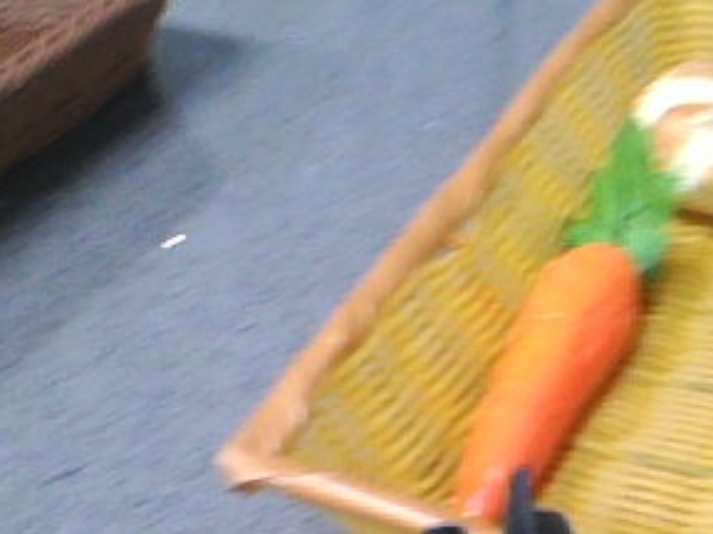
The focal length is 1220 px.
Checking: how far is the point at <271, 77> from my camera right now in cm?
69.3 cm
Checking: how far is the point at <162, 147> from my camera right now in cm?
63.1 cm
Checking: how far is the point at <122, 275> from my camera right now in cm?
53.1 cm
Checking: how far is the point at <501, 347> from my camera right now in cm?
43.5 cm
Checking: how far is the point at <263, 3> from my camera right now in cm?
78.4 cm
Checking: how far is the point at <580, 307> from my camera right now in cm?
41.8 cm
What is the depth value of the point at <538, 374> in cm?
39.7 cm
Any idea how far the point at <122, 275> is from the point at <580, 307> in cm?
20.9 cm
